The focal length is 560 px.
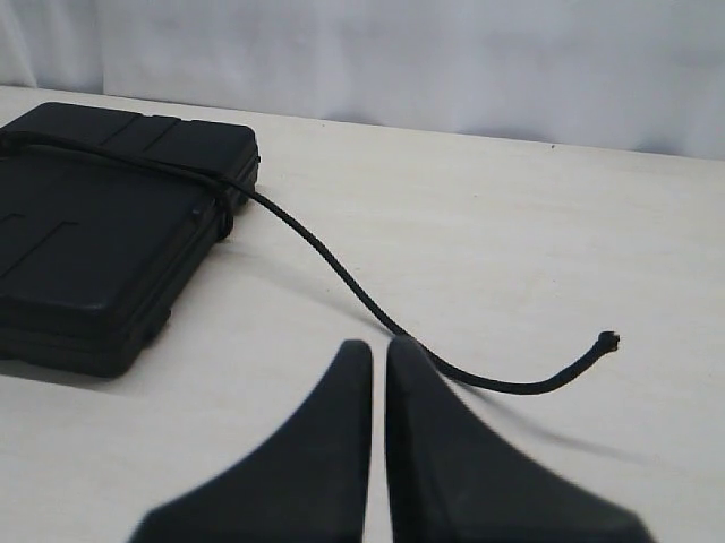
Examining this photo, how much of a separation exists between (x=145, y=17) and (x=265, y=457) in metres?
0.722

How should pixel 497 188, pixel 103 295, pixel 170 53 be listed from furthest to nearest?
pixel 170 53 → pixel 497 188 → pixel 103 295

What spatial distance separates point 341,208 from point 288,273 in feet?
0.373

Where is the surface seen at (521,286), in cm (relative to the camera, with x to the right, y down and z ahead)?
(12.8, 3.0, 44.8)

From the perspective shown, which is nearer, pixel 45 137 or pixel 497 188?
pixel 45 137

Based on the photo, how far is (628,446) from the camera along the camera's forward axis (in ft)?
1.072

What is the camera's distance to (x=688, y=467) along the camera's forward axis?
317 millimetres

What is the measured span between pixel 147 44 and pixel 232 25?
0.115m

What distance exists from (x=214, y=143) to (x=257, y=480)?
456mm

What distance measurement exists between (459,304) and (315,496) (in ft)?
1.226

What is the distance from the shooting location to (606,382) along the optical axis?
0.367 m

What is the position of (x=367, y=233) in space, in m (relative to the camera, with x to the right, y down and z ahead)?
(0.006, -0.014, 0.502)

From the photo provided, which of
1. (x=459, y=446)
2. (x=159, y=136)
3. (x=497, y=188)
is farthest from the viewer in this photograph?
(x=497, y=188)

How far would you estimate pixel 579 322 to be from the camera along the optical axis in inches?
16.35

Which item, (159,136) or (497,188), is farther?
(497,188)

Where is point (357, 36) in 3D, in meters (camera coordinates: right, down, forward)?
(-0.004, -0.252, 0.664)

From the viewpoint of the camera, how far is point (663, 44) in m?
0.623

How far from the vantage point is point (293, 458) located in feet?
0.231

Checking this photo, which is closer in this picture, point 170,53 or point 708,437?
point 708,437

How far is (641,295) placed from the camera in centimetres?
44.8

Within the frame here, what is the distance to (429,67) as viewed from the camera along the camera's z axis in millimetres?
672

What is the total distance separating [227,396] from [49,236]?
15.4cm

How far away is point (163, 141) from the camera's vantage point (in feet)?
1.584
